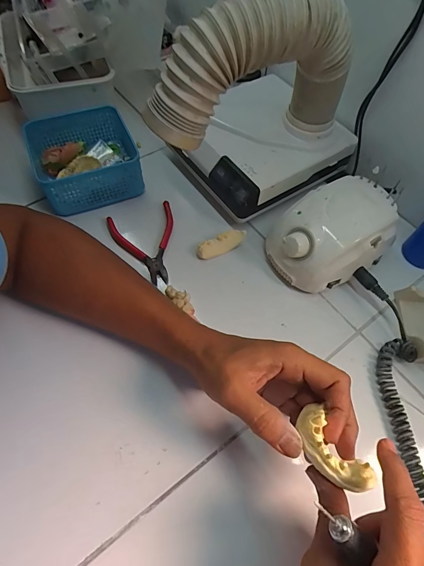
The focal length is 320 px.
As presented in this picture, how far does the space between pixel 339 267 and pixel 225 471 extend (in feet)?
0.797

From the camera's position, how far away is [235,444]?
12.44 inches

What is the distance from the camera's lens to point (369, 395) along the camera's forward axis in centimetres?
34.6

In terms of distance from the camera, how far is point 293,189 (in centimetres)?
44.1

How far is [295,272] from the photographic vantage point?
38.3 centimetres

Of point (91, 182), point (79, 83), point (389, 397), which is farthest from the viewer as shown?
point (79, 83)

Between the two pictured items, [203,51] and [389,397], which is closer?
[203,51]

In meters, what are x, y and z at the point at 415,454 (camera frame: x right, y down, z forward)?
(0.194, 0.163, 0.306)

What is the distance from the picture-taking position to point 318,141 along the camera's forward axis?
0.429 meters

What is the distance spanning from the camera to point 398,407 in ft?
1.078

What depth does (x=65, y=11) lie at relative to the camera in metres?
0.410

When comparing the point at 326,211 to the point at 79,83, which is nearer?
the point at 326,211

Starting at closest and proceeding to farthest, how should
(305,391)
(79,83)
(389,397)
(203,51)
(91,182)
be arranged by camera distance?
1. (203,51)
2. (305,391)
3. (389,397)
4. (91,182)
5. (79,83)

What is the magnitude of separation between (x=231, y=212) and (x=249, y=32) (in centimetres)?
19.6

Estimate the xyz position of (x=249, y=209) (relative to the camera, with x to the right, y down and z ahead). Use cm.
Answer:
(4.9, -9.4, 41.3)

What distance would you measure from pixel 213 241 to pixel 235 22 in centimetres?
22.3

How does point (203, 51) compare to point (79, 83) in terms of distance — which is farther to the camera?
point (79, 83)

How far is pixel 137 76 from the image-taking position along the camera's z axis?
1.626ft

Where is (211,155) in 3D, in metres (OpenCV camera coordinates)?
(0.000, -0.167, 0.424)

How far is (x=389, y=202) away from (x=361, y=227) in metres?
0.055

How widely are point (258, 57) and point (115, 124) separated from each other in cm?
26.0

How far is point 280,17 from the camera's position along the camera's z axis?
266 millimetres

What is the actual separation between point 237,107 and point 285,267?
0.243 metres
